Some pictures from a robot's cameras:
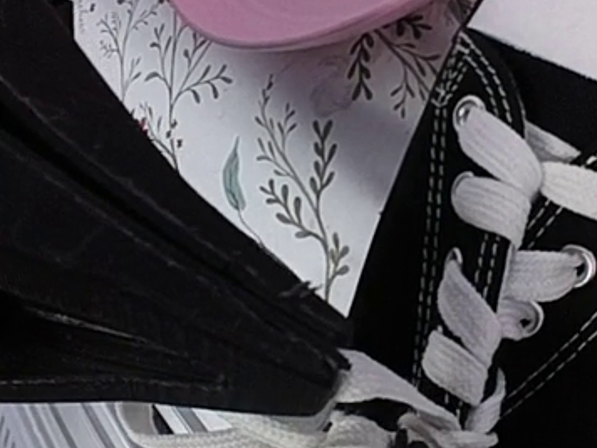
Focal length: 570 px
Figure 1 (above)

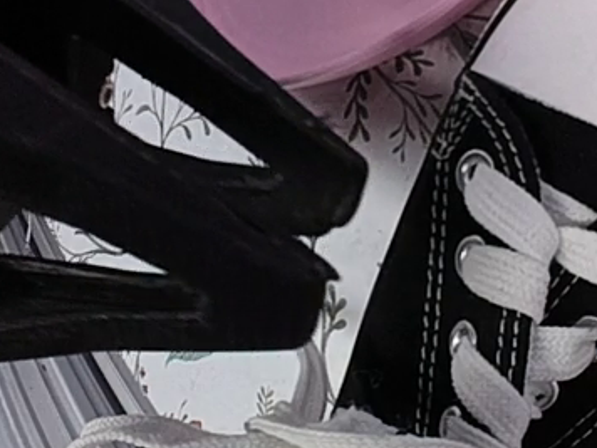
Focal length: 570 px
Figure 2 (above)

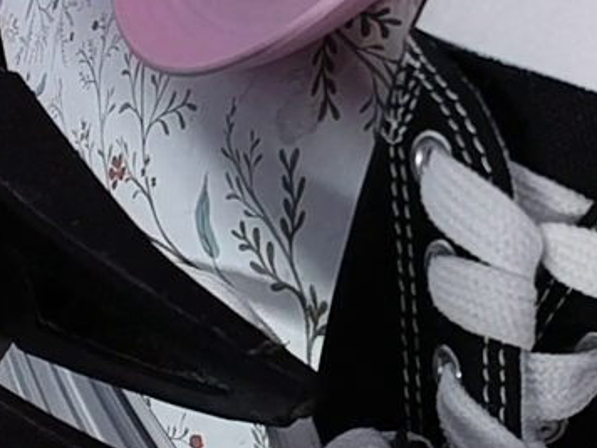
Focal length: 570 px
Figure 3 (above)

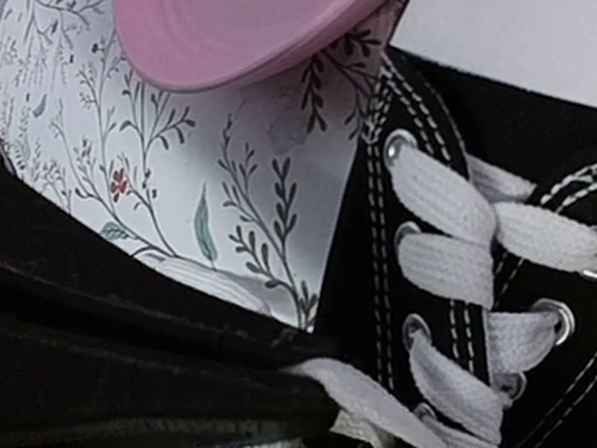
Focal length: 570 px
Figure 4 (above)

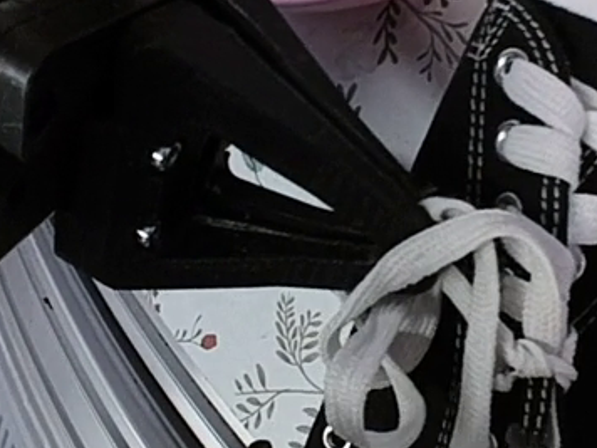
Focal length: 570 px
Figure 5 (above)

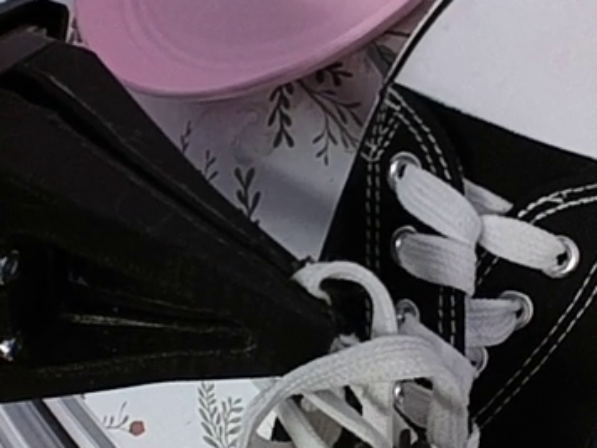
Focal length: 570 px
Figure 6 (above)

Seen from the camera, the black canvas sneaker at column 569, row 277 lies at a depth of 11.5 centimetres.
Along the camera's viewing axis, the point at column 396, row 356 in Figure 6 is 10.0 centimetres out.
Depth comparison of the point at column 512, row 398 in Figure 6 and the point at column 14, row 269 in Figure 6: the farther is the point at column 512, row 398 in Figure 6.
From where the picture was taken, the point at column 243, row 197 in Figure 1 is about 21.4 centimetres away.
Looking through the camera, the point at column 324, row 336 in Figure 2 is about 17.3 centimetres away.
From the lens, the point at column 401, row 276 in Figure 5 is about 11.4 centimetres away.
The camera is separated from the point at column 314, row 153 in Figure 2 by 9.2 centimetres.
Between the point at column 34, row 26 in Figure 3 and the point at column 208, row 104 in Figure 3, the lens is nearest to the point at column 208, row 104 in Figure 3.
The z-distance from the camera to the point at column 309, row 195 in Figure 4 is 17.0 centimetres.
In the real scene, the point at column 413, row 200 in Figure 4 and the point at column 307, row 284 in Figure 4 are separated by 7.7 centimetres, point to point.
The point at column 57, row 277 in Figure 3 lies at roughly 9.0 centimetres from the camera.
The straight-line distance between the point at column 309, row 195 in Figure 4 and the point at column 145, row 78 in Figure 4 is 7.4 centimetres.
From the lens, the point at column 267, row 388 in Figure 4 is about 8.5 centimetres away.
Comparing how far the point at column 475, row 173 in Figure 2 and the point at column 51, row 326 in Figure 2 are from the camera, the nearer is the point at column 51, row 326 in Figure 2.
